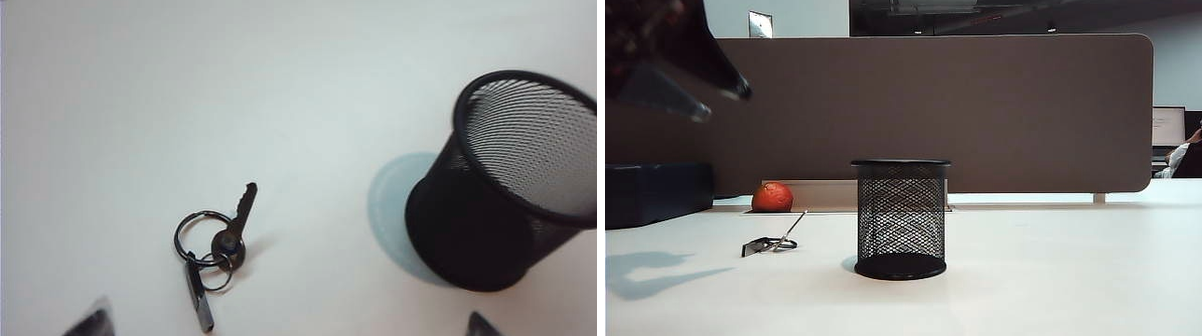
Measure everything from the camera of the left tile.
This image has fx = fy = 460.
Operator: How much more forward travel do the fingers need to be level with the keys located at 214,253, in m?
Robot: 0.128 m.
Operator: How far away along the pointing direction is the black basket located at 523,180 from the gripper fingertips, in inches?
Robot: 6.6 in.
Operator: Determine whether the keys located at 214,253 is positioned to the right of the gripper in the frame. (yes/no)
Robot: No.
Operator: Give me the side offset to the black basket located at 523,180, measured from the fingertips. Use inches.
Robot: 4.9 in to the right.
